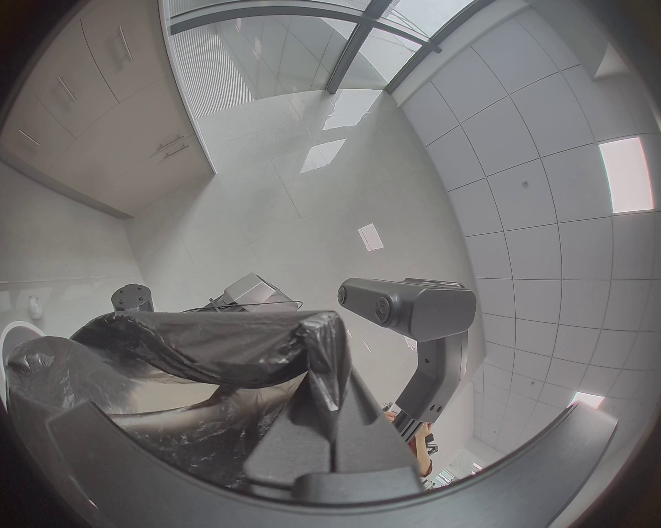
(1) Let me know the depth of the point at [480, 202].
(1) 151cm (2) 268cm
Solution: 1
(2) Say whether the point at [348, 265] sits closer to the lens than the point at [450, 254] does.
(1) No (2) Yes
Solution: 2
(3) In this picture, how far from the camera is the point at [211, 265]?
(1) 22cm (2) 37cm (3) 62cm (4) 103cm
Solution: 4
(4) What depth does the camera see the point at [308, 102] at?
(1) 79cm (2) 125cm (3) 49cm
Solution: 2
(5) Find out if the point at [401, 303] is farther than 20cm from the camera
(1) Yes (2) No
Solution: 2
(6) Find the depth of the point at [409, 107].
(1) 52cm (2) 90cm (3) 153cm
Solution: 3
(7) Roughly how far is the point at [348, 265] from the point at [308, 102] in the actual scene?
(1) 307cm (2) 151cm (3) 36cm (4) 74cm
Solution: 2
(8) Give an estimate of the distance between the point at [211, 265] and the point at [401, 303].
(1) 69cm (2) 39cm (3) 123cm
Solution: 3
